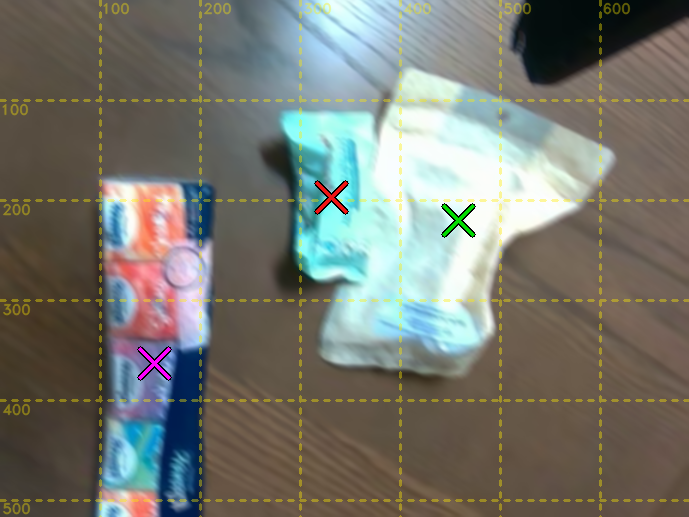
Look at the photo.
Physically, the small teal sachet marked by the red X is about 12 centimeters in length.
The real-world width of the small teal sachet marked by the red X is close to 6 centimeters.
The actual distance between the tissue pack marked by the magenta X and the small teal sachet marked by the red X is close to 17 centimeters.
